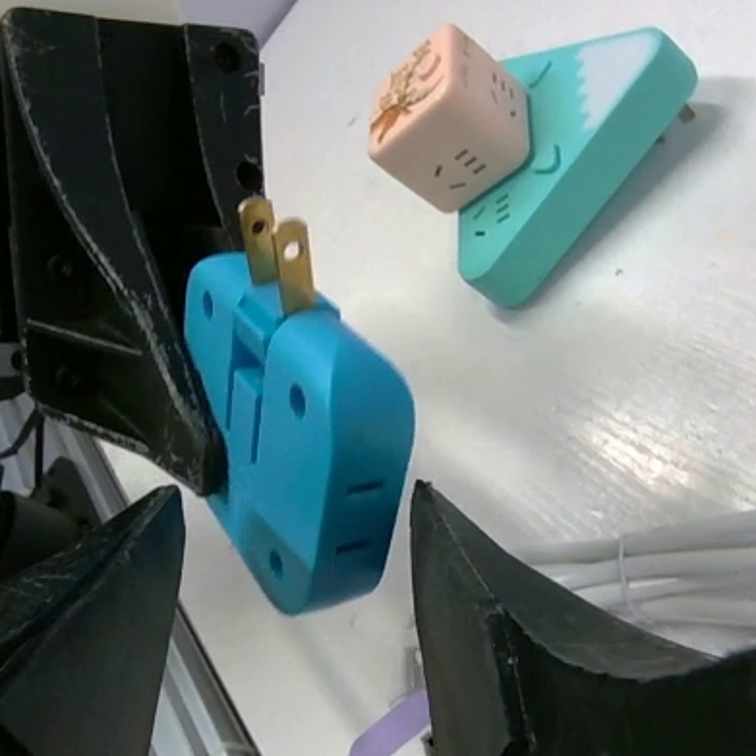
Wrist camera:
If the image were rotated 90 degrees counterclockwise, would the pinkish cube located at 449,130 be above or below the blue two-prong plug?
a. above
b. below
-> a
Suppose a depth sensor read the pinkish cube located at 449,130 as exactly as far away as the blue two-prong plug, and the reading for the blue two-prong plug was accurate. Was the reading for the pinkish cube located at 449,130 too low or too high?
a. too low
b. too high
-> a
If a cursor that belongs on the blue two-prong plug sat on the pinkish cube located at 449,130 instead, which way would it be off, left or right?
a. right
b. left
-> a
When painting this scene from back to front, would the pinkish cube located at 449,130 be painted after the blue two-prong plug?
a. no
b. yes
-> a
